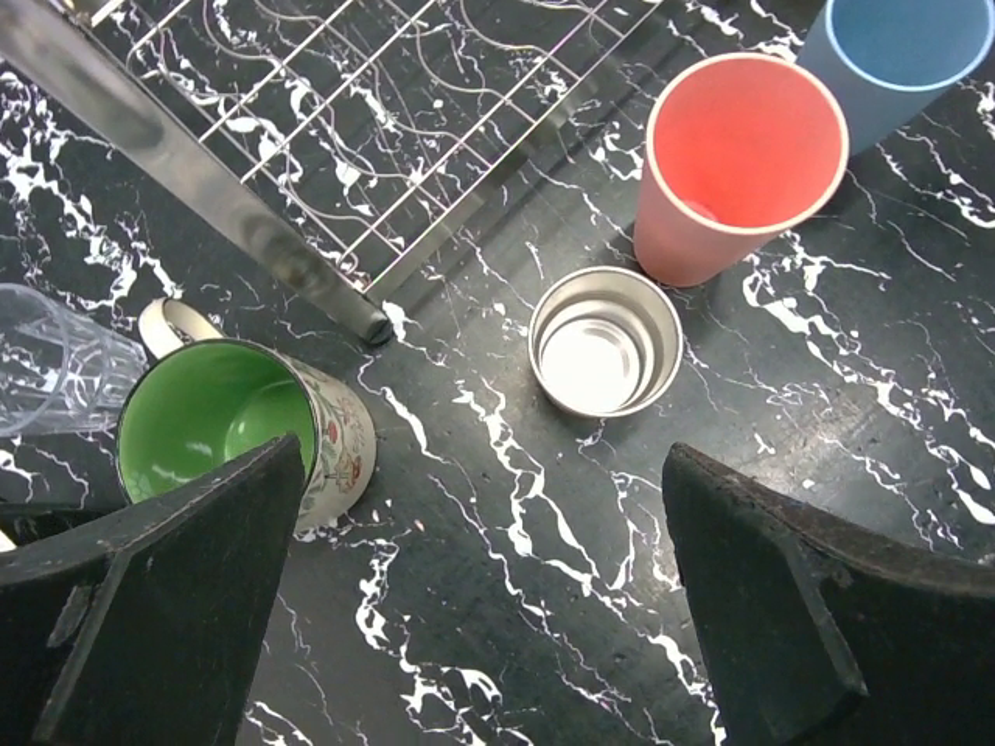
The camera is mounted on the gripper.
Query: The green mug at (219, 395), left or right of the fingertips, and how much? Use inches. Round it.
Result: Looks like 6 in left.
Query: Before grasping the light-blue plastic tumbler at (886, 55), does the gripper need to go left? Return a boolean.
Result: false
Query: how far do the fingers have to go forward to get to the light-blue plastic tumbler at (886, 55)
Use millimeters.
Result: Still 278 mm.
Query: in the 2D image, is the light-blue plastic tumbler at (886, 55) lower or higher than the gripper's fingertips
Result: The light-blue plastic tumbler at (886, 55) is higher in the 2D image.
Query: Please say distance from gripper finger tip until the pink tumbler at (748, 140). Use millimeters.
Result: The pink tumbler at (748, 140) is 255 mm away.
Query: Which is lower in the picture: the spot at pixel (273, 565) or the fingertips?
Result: In the picture, the spot at pixel (273, 565) appears lower than the fingertips.
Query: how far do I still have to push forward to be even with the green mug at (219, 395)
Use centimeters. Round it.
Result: 14 cm or so.
